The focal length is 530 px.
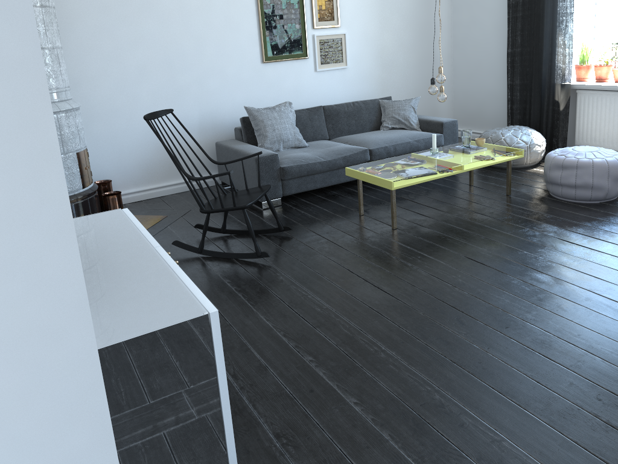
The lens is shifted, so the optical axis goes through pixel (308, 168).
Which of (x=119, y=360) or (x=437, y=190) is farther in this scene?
(x=437, y=190)

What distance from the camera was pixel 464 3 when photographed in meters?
6.67

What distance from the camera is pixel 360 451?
6.18ft

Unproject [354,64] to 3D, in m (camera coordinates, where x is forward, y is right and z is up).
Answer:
(6.26, 0.54, 1.22)

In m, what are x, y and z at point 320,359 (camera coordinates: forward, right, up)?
(2.44, 0.05, -0.88)

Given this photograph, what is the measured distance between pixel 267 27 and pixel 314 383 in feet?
13.6

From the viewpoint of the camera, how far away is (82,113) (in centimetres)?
487

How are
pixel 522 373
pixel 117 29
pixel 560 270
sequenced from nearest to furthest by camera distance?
pixel 522 373, pixel 560 270, pixel 117 29

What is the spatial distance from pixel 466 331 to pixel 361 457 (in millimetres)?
943

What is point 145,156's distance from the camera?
5.23m

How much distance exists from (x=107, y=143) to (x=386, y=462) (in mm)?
4060

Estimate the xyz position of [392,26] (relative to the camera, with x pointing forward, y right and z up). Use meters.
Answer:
(6.44, 1.01, 1.72)

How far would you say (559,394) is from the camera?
82.6 inches

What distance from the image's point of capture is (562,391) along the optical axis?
83.2 inches

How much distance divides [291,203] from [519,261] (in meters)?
2.12

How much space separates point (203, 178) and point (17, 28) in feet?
10.1

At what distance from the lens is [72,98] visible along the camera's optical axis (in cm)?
481

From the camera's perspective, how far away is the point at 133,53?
197 inches

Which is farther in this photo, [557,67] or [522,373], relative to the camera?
[557,67]

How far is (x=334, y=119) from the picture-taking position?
5763 millimetres

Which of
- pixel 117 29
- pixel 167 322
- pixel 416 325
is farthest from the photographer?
pixel 167 322

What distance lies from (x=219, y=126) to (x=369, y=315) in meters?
3.26

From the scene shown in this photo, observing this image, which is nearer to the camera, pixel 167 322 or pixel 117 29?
pixel 117 29
